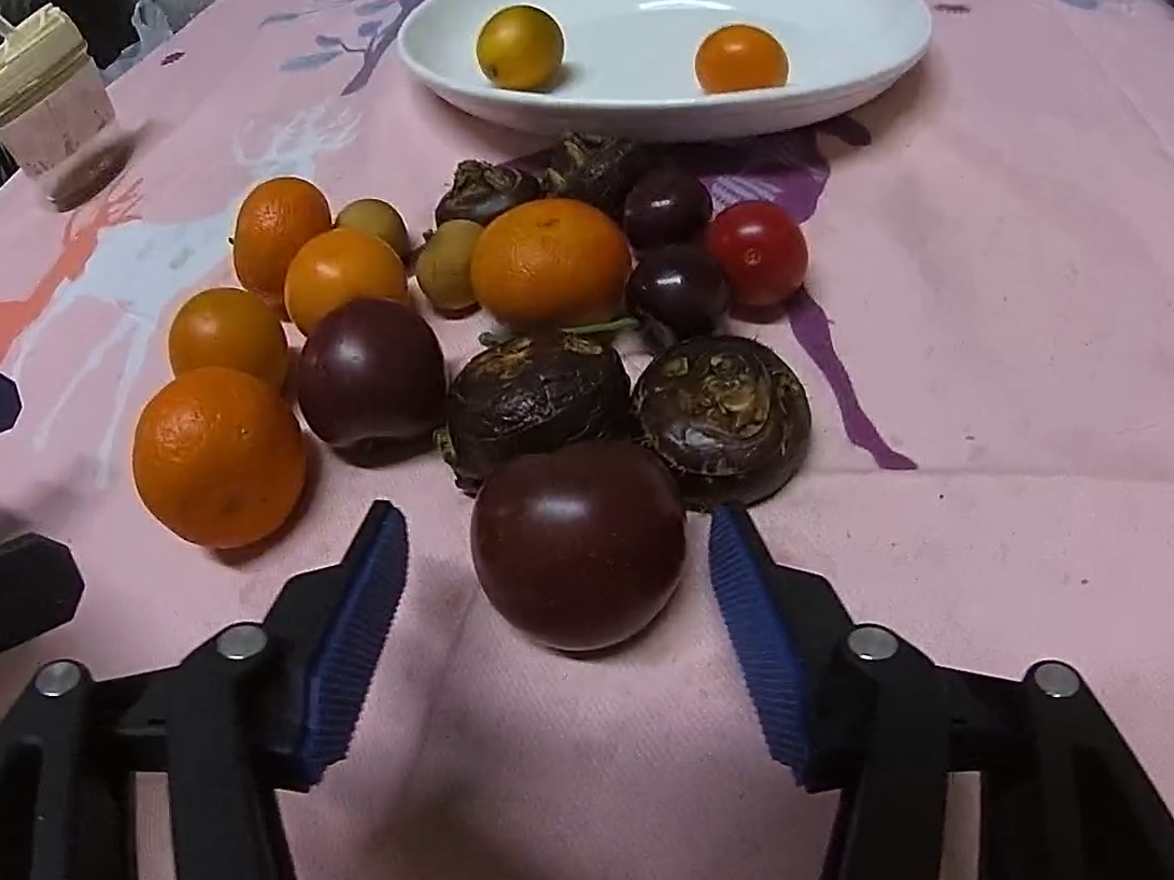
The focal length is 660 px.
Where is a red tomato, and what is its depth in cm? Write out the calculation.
Location: (757, 242)
Opposite edges: (734, 205), (787, 298)
Span in pixels = √((787 − 734)² + (298 − 205)²) = 107 px
Actual span ≈ 2.8 cm
Distance = focal length × actual span ÷ span in pixels = 660 × 2.8 ÷ 107 = 17.3 cm
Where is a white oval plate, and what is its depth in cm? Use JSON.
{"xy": [637, 4], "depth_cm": 34.5}
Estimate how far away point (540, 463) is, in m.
0.118
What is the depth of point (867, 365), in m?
0.162
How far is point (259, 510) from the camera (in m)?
0.143
